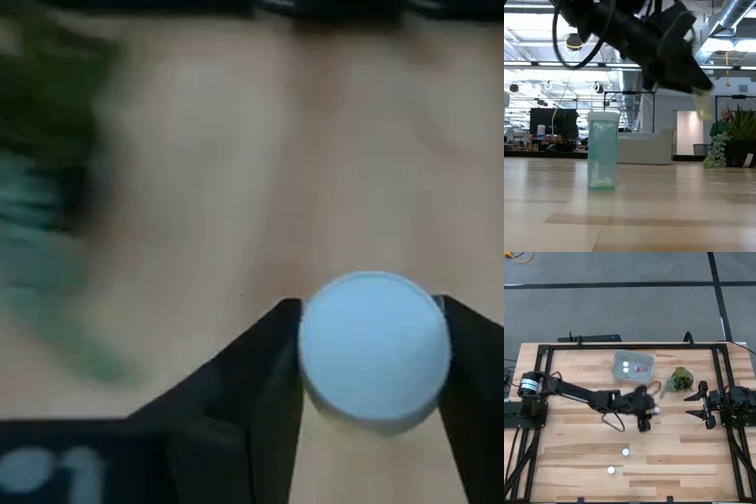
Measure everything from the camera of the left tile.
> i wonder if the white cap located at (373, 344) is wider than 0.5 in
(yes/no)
Yes
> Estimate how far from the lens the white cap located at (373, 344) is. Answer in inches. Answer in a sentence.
The white cap located at (373, 344) lies at roughly 3.6 in from the camera.
